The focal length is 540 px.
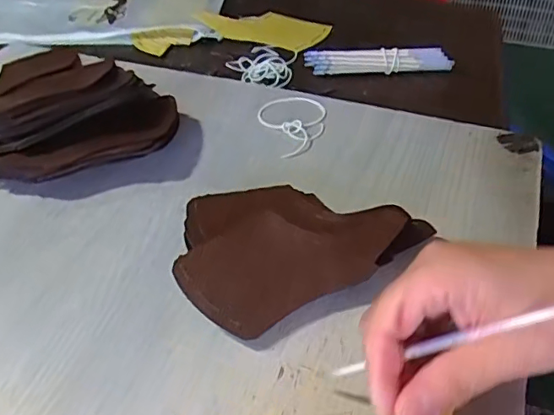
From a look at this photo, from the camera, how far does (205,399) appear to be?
29.0 centimetres

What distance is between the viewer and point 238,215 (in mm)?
357

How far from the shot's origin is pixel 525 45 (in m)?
2.291

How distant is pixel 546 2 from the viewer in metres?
2.162

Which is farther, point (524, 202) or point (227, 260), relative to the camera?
point (524, 202)

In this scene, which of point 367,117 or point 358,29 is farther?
point 358,29

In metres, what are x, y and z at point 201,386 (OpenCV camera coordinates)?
(-0.041, 0.098, 0.296)

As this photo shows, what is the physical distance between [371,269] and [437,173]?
13.9cm

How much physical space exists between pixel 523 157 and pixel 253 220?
0.768 feet

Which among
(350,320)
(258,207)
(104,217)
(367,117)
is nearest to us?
(350,320)

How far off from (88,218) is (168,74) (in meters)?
0.209

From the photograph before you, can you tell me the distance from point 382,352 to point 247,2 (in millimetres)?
581

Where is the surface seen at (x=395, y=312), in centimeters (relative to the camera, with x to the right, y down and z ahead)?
(5.4, 4.8, 24.2)

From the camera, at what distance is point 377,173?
0.430m

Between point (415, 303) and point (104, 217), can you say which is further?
point (104, 217)

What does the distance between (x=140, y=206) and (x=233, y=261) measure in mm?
110

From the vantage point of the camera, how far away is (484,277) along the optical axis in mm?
237

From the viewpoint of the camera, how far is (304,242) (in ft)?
1.097

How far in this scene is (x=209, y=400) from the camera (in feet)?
0.951

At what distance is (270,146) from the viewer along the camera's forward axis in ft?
1.505

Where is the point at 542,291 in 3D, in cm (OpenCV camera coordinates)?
(11.5, 3.6, 23.2)

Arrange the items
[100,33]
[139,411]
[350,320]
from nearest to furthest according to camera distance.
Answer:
[139,411], [350,320], [100,33]

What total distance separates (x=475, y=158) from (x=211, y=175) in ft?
0.710
